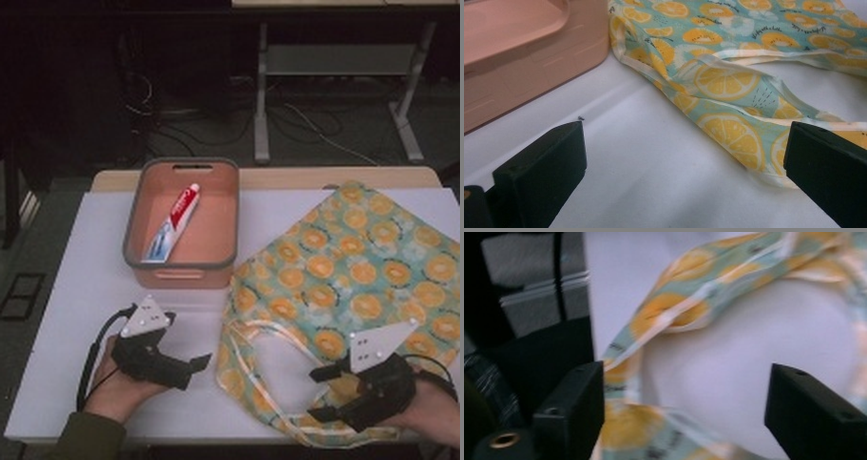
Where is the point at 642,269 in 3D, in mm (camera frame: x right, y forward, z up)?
(-18, 236, 60)

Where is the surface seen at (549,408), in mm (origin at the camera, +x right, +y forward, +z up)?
(-27, 67, -15)

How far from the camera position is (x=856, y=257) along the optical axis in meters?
0.197

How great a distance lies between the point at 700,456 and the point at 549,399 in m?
0.054

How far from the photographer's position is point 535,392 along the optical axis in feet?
0.845

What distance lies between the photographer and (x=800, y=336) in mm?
178

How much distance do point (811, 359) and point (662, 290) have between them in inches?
3.74

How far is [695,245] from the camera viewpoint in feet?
0.802

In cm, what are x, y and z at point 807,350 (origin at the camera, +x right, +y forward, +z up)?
(8.1, 17.2, -0.2)

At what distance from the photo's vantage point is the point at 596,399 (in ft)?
0.291

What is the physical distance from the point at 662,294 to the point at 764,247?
7.6cm

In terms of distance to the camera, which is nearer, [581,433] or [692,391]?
[581,433]

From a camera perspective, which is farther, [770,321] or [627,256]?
[627,256]

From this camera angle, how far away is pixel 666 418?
0.348 ft

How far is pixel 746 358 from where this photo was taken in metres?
0.175

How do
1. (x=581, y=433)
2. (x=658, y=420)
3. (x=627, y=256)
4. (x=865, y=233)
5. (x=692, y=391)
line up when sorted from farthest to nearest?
(x=627, y=256), (x=865, y=233), (x=692, y=391), (x=658, y=420), (x=581, y=433)

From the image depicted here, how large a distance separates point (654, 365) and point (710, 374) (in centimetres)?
3.4

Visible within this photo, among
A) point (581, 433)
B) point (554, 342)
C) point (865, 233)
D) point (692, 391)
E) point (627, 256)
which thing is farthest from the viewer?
point (554, 342)

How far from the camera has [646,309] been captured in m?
0.171

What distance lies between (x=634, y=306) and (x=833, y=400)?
15.9cm

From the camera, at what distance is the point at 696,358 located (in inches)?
7.06

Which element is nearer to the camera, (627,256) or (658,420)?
(658,420)

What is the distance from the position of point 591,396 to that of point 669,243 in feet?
0.646
